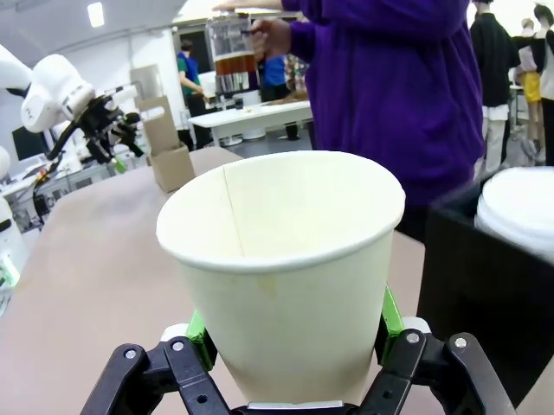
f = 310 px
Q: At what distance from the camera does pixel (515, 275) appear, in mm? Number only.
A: 128
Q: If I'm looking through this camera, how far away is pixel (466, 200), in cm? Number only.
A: 19.7
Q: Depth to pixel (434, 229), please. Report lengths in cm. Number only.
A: 17.5
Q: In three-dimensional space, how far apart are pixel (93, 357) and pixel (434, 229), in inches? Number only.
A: 13.5
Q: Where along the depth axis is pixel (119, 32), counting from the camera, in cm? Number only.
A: 446.3
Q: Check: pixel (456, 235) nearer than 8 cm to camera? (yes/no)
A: No
